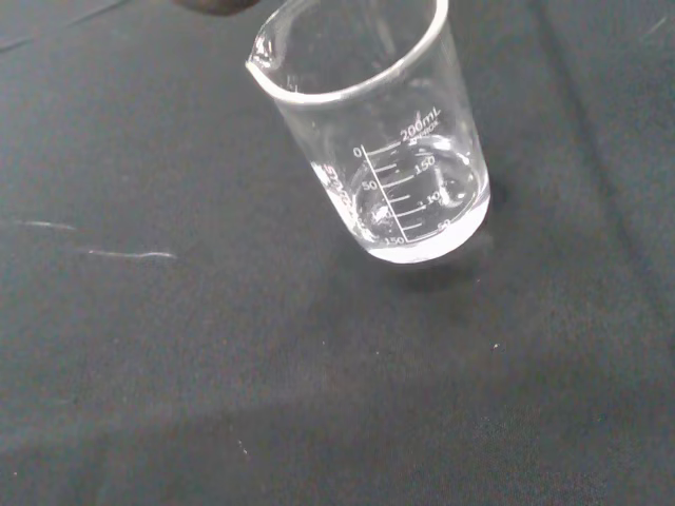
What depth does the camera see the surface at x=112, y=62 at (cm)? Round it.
46
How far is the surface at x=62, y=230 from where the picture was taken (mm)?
370
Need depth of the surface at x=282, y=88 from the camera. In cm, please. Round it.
23
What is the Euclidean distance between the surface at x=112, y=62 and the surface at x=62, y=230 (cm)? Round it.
15
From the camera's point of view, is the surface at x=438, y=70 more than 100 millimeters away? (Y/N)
Y
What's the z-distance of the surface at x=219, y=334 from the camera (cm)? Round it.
29
